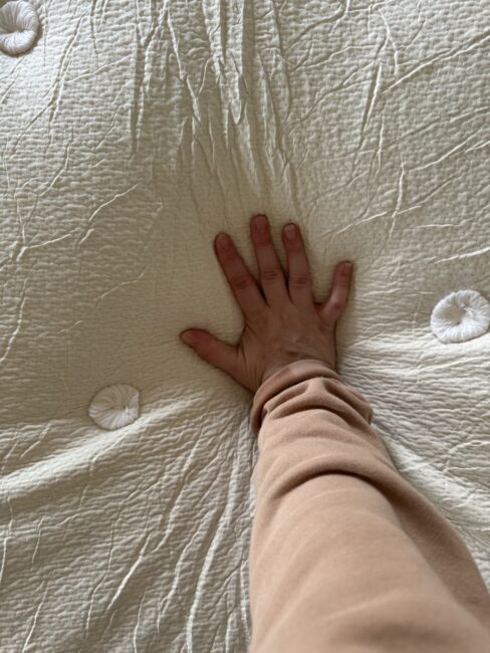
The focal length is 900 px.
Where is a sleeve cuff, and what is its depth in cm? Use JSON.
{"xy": [286, 382], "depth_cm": 95.8}
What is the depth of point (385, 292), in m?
0.954
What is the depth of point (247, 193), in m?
0.935
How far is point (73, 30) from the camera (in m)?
0.886
